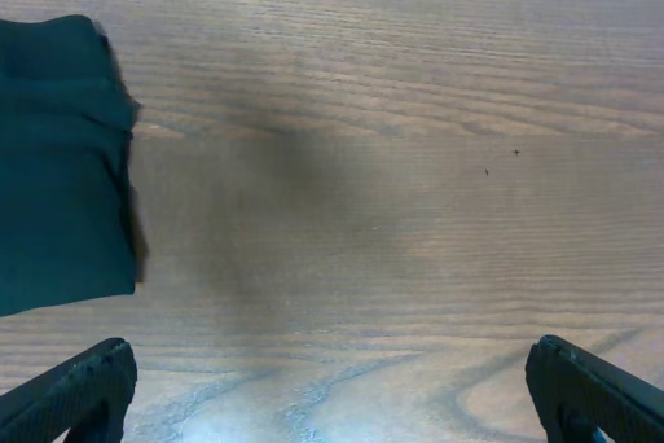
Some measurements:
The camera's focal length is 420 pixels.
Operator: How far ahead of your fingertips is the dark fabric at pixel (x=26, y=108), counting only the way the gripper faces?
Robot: 21.3 cm
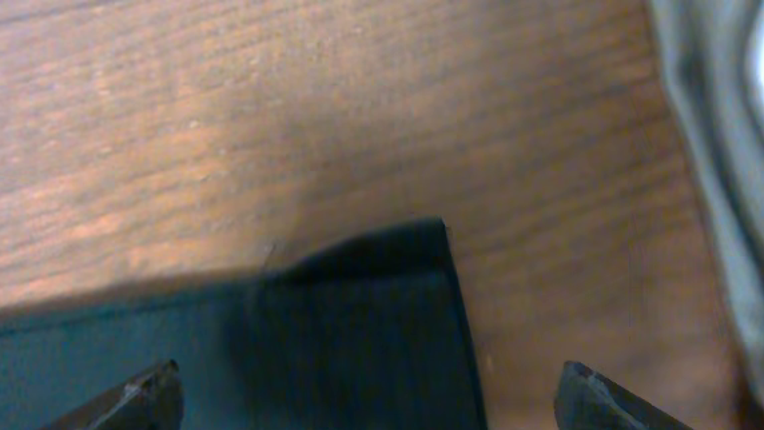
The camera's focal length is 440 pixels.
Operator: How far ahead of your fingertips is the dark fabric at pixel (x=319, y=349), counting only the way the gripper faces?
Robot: 2.3 cm
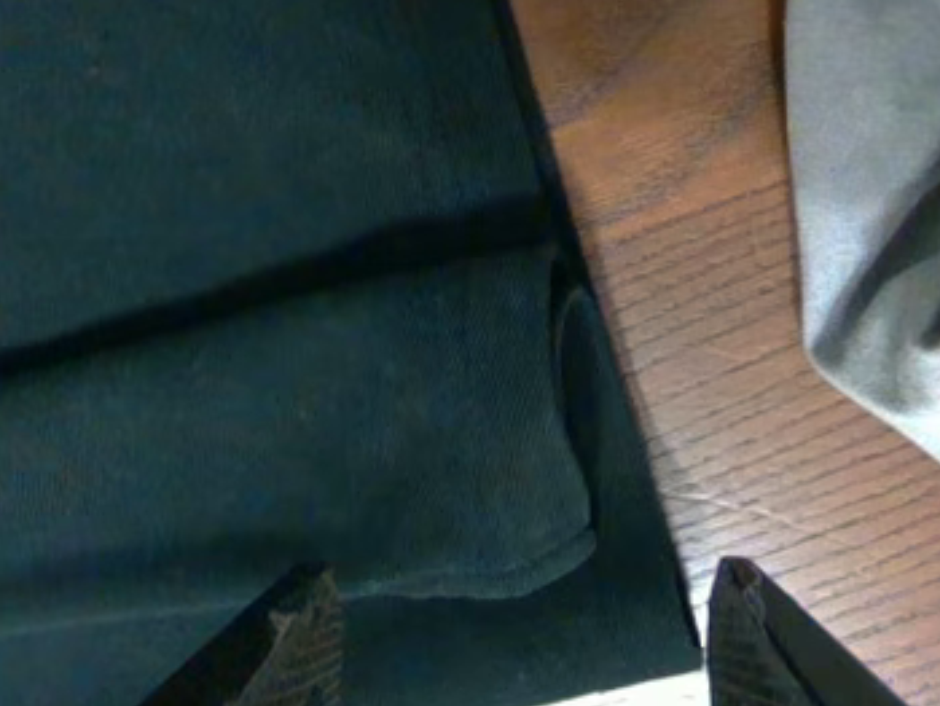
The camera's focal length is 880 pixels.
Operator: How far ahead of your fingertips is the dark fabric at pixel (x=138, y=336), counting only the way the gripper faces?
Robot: 8.0 cm
